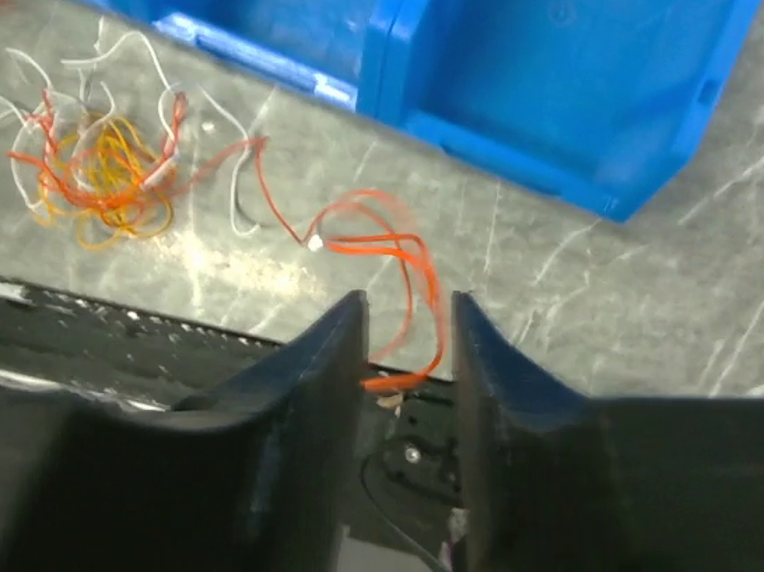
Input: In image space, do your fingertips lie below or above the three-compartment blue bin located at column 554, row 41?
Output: below
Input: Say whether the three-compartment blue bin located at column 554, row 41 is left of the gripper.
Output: no
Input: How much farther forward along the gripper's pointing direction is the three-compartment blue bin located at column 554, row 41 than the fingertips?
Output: about 9.6 in
